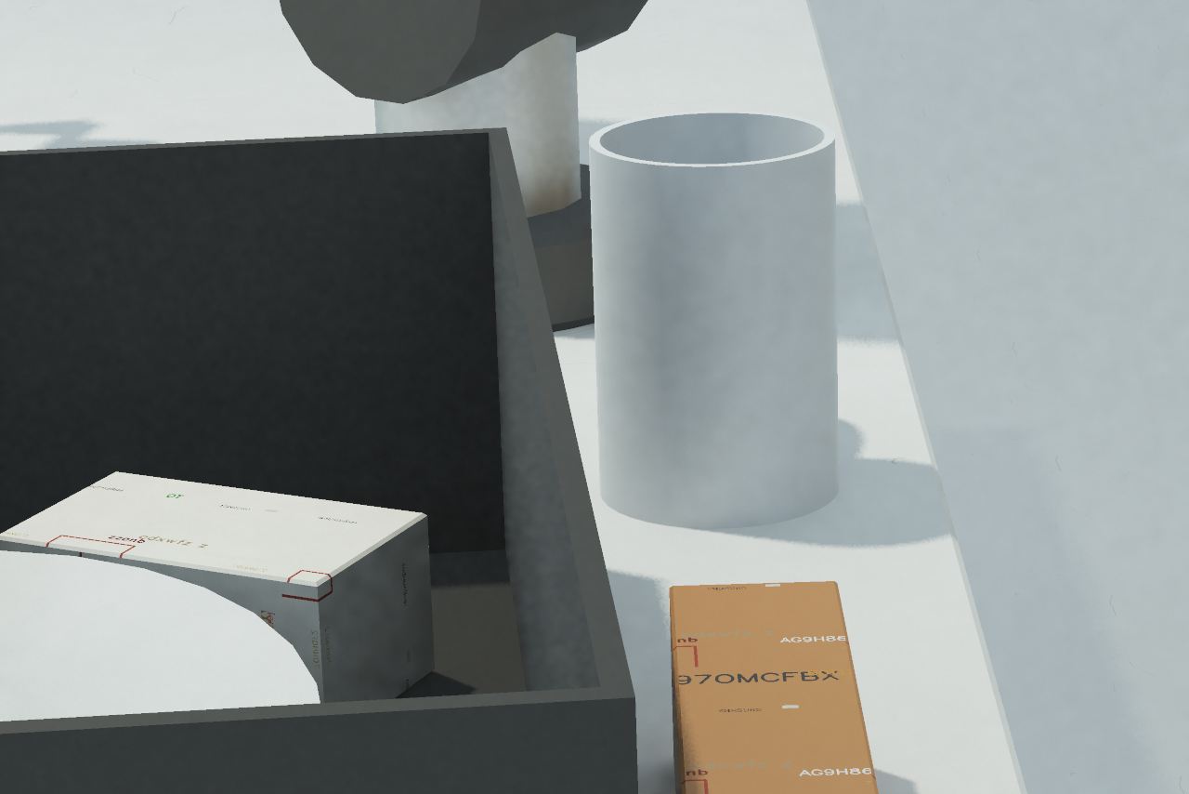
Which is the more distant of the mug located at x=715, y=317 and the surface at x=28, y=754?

The mug located at x=715, y=317 is deeper.

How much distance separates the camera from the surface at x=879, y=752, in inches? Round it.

Maybe 32 inches.

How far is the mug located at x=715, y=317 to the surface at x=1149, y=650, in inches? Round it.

Looks like 65 inches.

